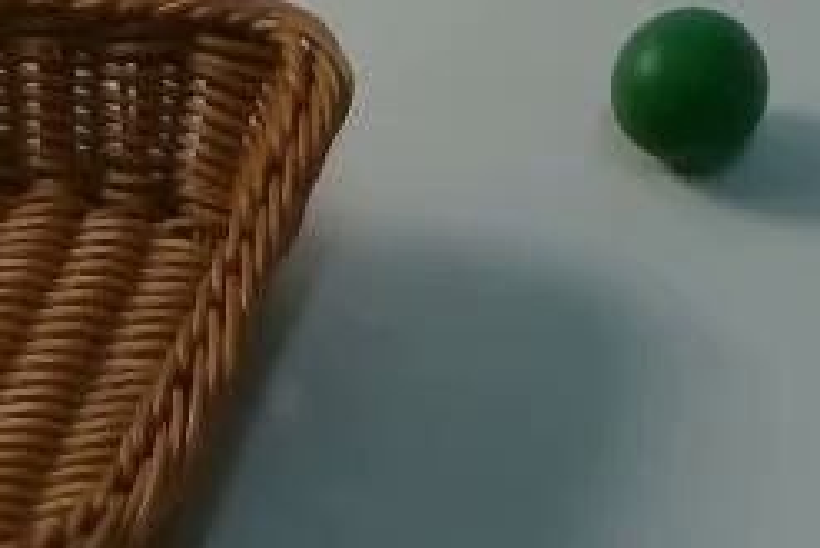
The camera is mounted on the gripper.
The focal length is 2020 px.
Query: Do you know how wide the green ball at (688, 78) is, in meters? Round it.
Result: Close to 0.04 m.
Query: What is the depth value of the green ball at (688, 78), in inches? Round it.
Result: Close to 22 in.
